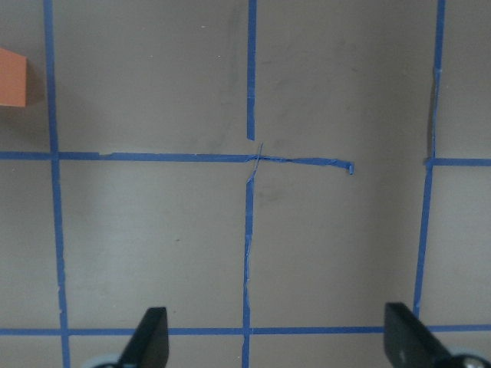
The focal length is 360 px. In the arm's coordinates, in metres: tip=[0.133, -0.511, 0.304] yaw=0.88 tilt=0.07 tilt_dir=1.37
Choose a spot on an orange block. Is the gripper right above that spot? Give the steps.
Orange block: at (12, 63)
Spot straight below the gripper: (244, 213)
Error right in the image ≈ -0.259 m
Error up in the image ≈ 0.183 m
Image right, in the arm's axes = (cos(yaw), sin(yaw)) = (cos(0.88), sin(0.88)) = (0.637, 0.771)
Image up, in the arm's axes = (-sin(yaw), cos(yaw)) = (-0.771, 0.637)
Move = error right × image right + error up × image up = -0.259 × (0.637, 0.771) + 0.183 × (-0.771, 0.637) = (-0.306, -0.083) m
Target = tip + move = (0.133, -0.511) + (-0.306, -0.083) = (-0.173, -0.594) m
Distance to move = √((-0.306)² + (-0.083)²) = 0.317 m
Lined up (within 0.02 m)? 0.317 ≥ 0.02, so no
